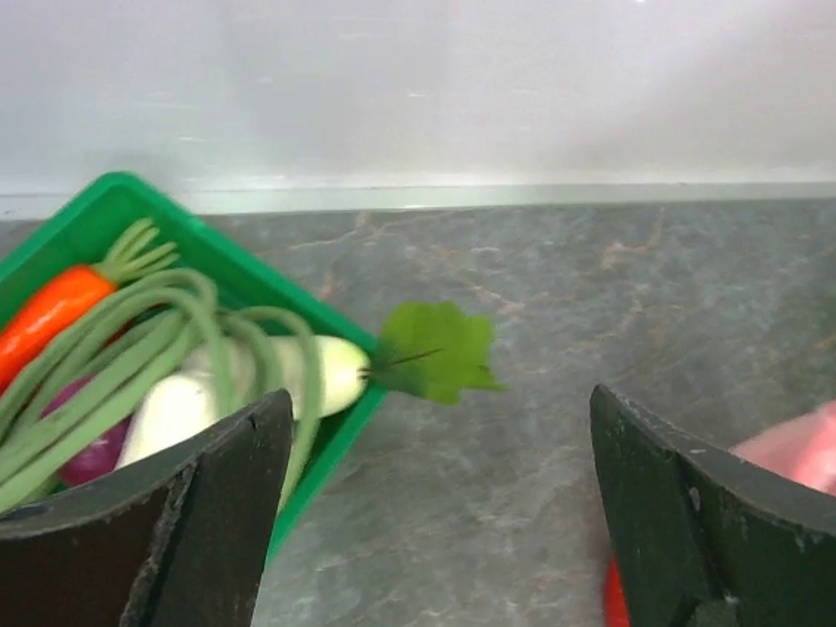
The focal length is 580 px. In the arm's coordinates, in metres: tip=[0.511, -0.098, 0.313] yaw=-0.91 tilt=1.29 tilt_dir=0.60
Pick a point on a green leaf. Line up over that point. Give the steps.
Green leaf: at (430, 357)
Where the gripper would land: (354, 521)
Gap right in the image ~ 0.034 m
Gap up in the image ~ 0.088 m
Image right, in the arm's axes = (cos(yaw), sin(yaw)) = (cos(-0.91), sin(-0.91)) = (0.614, -0.790)
Image up, in the arm's axes = (-sin(yaw), cos(yaw)) = (0.790, 0.614)
Move = gap right * image right + gap up * image up = 0.034 * (0.614, -0.790) + 0.088 * (0.790, 0.614) = (0.090, 0.027) m
New position = tip + move = (0.511, -0.098) + (0.090, 0.027) = (0.601, -0.071) m
Length of the move = sqrt(0.090**2 + 0.027**2) = 0.094 m
Lined up before moving (within 0.02 m)? 0.094 >= 0.02, so no
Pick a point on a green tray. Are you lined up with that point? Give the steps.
Green tray: at (89, 224)
Where the gripper would land: (354, 521)
Gap right in the image ~ -0.195 m
Gap up in the image ~ 0.182 m
Image right, in the arm's axes = (cos(yaw), sin(yaw)) = (cos(-0.91), sin(-0.91)) = (0.614, -0.790)
Image up, in the arm's axes = (-sin(yaw), cos(yaw)) = (0.790, 0.614)
Move = gap right * image right + gap up * image up = -0.195 * (0.614, -0.790) + 0.182 * (0.790, 0.614) = (0.024, 0.266) m
New position = tip + move = (0.511, -0.098) + (0.024, 0.266) = (0.535, 0.168) m
Length of the move = sqrt(0.024**2 + 0.266**2) = 0.267 m
Lined up (within 0.02 m)? 0.267 >= 0.02, so no
